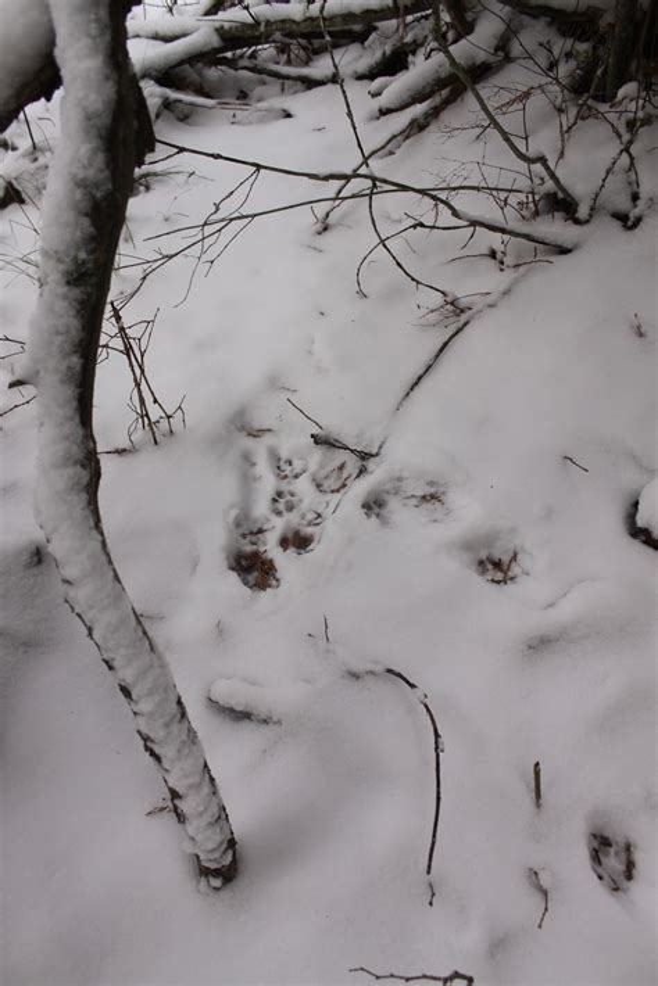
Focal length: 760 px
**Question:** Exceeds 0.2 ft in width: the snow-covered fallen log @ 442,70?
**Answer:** yes

